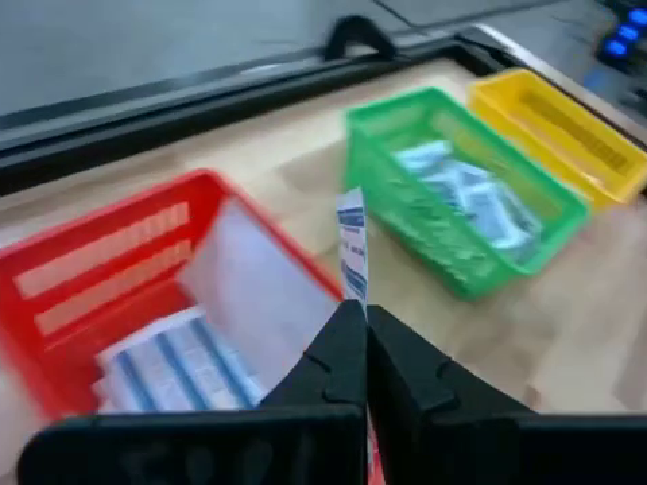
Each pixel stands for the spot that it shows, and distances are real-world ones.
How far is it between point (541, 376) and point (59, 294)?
26.6cm

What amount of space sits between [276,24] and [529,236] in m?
2.008

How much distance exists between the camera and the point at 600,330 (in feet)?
1.004

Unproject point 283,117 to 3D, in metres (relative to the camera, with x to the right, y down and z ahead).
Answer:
(-0.033, -0.102, 0.359)

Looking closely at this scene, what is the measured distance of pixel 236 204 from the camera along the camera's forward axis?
0.208 metres

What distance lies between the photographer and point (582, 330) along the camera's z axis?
0.988ft

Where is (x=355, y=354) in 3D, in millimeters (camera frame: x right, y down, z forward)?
(6, 20, 77)

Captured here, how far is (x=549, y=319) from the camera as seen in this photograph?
298mm

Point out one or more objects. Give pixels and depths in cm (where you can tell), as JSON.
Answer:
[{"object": "packet", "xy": [353, 293]}, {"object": "red bin", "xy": [96, 263], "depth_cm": 19.2}]

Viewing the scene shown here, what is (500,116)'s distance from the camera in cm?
35.1

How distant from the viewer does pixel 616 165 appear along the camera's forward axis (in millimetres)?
398

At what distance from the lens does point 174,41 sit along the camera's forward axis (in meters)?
1.681

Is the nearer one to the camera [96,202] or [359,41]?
[96,202]

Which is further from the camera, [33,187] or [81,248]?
[33,187]

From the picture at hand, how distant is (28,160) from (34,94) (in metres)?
1.343

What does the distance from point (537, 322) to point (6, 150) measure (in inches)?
13.39

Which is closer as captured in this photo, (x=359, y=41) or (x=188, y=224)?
(x=188, y=224)

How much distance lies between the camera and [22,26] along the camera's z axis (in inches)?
58.83
